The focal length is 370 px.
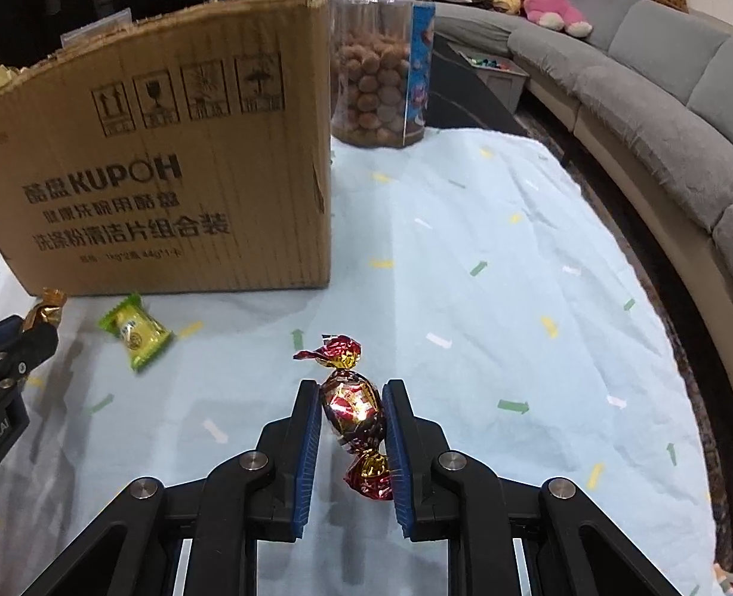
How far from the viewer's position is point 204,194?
5.87 inches

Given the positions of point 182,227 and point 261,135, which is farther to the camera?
point 182,227

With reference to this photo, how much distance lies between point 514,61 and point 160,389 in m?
1.874

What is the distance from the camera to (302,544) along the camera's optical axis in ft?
0.400

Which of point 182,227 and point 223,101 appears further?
point 182,227

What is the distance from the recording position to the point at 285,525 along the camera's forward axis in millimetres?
62

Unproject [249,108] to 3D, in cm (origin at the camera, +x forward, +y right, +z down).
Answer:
(12.1, -4.4, -7.1)

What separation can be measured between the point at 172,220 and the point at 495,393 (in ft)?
0.582

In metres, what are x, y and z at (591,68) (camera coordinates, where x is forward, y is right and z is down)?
(0.826, 0.714, -0.710)

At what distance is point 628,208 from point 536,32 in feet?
3.025

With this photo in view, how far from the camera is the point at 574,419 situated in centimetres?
15.7

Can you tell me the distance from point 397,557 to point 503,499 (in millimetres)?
85

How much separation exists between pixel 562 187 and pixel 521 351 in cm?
18.8

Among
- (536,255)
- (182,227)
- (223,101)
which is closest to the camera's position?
(223,101)

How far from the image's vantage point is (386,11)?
23.0 cm

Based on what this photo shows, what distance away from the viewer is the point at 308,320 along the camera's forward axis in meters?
0.195

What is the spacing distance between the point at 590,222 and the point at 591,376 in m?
0.153

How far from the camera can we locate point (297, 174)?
147mm

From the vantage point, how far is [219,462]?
0.143 meters

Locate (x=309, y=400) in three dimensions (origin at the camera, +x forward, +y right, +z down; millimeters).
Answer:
(102, -16, 29)

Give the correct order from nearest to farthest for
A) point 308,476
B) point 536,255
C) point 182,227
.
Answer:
point 308,476 < point 182,227 < point 536,255

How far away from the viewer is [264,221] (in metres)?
0.165

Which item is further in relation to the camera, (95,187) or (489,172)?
(489,172)
